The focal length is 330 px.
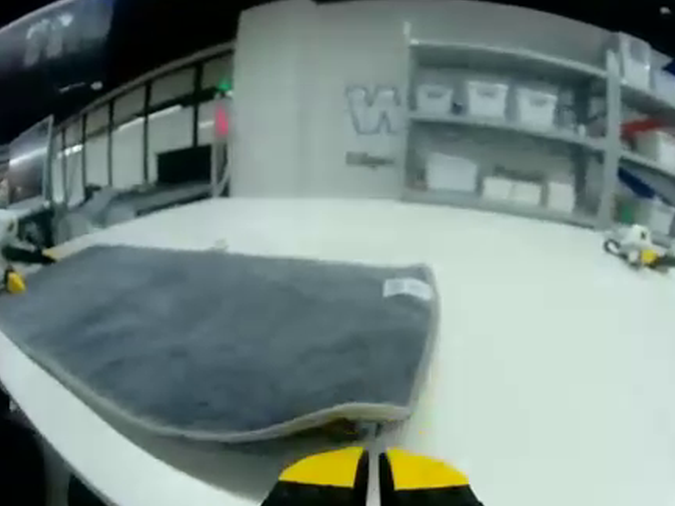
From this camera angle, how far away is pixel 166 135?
3859 millimetres

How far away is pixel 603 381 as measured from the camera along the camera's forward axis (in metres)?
0.181

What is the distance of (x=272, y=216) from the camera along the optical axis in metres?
0.848

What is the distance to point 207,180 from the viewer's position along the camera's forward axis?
3100 millimetres

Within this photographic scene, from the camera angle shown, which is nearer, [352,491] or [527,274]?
[352,491]

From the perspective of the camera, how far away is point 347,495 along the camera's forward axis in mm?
69

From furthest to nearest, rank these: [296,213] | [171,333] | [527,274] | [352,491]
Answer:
[296,213]
[527,274]
[171,333]
[352,491]

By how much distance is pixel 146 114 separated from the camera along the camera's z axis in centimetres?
387.5

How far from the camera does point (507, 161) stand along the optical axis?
248.2 centimetres

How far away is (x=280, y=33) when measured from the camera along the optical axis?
262.9 centimetres

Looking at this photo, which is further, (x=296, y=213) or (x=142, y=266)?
(x=296, y=213)

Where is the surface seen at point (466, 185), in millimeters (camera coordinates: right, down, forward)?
(954, -533, 2319)

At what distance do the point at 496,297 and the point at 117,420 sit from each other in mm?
380

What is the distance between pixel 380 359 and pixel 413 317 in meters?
0.076

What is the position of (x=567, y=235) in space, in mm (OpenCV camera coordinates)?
(661, -74, 788)

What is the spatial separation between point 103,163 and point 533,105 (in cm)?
567.5

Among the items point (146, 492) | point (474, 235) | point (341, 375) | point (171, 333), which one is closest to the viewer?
point (146, 492)

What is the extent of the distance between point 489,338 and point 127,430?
0.286 metres

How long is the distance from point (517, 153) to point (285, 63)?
87.68 inches

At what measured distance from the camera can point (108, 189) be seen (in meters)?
2.326

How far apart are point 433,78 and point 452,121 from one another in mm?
759

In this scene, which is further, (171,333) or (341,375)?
(171,333)

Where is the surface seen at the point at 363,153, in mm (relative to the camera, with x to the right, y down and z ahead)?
(217, -889, 2845)
